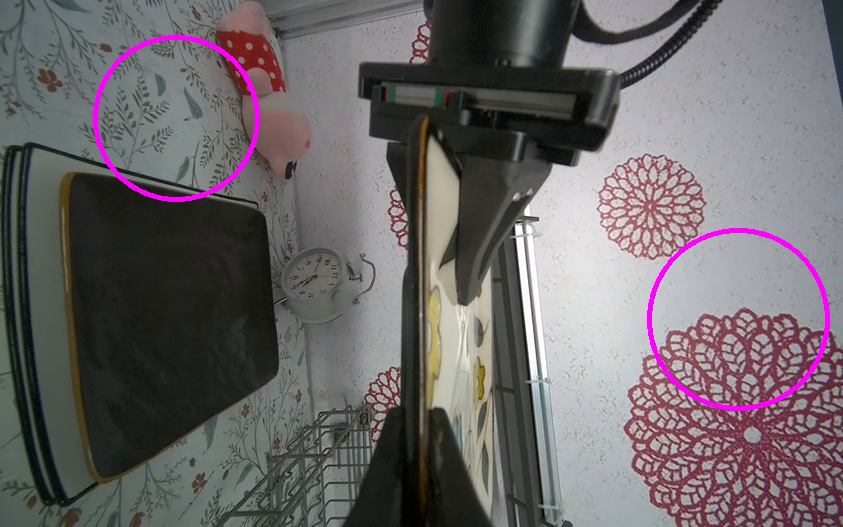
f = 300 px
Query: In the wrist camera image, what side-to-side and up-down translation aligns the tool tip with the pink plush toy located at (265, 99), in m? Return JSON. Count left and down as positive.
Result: {"left_m": 0.202, "down_m": -0.084}
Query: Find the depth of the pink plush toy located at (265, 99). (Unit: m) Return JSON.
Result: {"value_m": 0.398}
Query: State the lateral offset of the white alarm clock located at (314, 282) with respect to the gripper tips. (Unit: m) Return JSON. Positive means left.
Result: {"left_m": 0.160}
